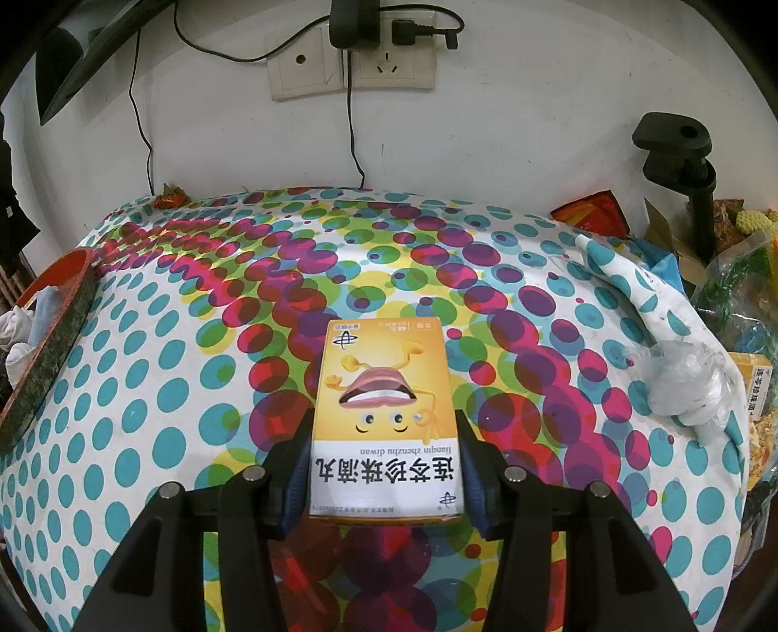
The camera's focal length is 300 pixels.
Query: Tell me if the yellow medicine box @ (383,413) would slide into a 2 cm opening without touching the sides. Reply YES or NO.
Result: NO
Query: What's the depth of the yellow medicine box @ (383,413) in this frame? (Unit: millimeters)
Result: about 104 mm
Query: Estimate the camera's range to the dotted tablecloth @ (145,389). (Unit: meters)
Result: about 0.145 m
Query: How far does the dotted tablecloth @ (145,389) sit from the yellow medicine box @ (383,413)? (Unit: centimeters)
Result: about 15.8 cm
